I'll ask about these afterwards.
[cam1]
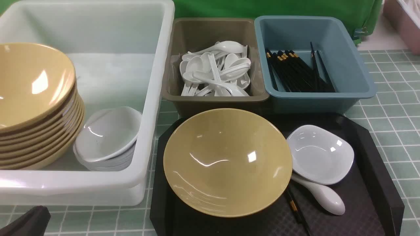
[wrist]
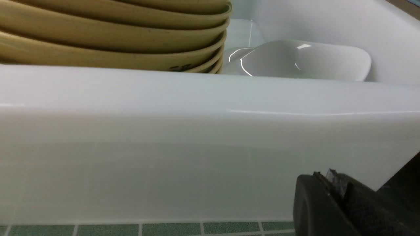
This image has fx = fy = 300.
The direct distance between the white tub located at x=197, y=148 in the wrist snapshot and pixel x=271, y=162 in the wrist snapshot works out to 42 mm.
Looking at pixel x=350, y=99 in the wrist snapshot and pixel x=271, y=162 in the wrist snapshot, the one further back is pixel x=271, y=162 in the wrist snapshot.
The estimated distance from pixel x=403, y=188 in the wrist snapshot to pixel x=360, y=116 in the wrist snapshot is 195 mm.
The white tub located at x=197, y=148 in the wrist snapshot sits 134 mm from the camera.
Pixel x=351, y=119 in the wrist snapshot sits 126 mm from the camera.
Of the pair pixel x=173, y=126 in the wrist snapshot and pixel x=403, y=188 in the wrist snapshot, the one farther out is pixel x=403, y=188 in the wrist snapshot.
